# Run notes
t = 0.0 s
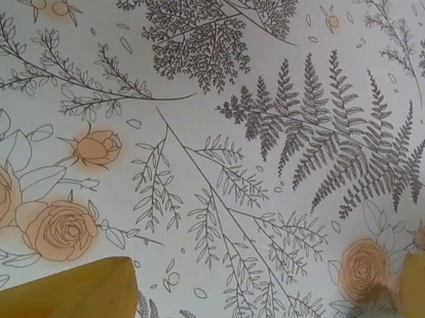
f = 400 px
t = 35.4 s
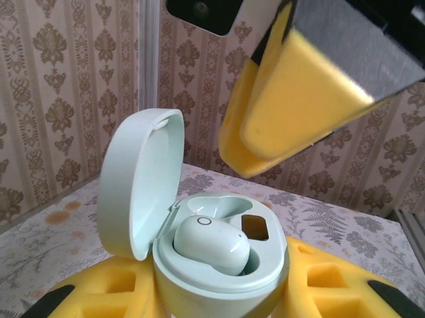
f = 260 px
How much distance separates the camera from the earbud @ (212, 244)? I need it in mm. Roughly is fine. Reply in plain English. The depth is 65 millimetres.
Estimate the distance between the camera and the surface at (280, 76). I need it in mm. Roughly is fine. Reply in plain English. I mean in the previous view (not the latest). Depth: 231 millimetres.
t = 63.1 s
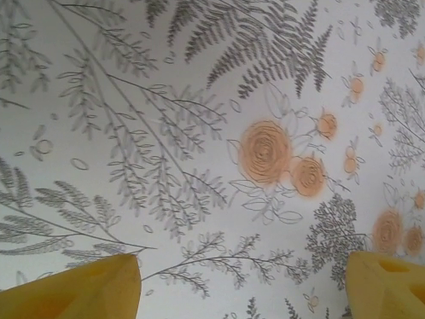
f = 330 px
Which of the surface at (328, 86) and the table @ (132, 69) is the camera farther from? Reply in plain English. The surface at (328, 86) is farther.
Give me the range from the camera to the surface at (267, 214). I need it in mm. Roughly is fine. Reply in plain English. Maybe 212 millimetres.
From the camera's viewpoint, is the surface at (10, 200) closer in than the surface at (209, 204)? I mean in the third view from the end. yes
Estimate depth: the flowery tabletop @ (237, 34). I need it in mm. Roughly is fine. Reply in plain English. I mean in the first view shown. 222 millimetres, roughly.
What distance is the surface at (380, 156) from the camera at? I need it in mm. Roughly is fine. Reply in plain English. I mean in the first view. Close to 255 millimetres.
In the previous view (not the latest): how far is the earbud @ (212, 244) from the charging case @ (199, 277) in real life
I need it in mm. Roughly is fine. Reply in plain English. I get 9 millimetres.
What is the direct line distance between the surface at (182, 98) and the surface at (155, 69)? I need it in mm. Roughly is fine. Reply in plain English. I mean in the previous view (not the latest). Straight line: 111 millimetres.
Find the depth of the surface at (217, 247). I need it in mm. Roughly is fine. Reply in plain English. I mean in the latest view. The depth is 197 millimetres.
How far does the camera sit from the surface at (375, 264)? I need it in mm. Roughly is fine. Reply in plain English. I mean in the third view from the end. 251 millimetres.
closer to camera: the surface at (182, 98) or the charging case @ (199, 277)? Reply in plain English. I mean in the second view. Pretty sure it's the charging case @ (199, 277).
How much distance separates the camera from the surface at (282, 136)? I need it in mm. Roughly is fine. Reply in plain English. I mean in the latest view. 214 millimetres from the camera.
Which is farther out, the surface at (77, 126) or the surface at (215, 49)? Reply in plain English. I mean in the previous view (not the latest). The surface at (215, 49) is further away.
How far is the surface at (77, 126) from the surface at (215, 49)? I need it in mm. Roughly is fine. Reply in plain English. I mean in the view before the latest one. Estimated: 387 millimetres.
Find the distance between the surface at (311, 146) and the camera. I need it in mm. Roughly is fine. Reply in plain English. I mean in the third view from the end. Approximately 236 millimetres.
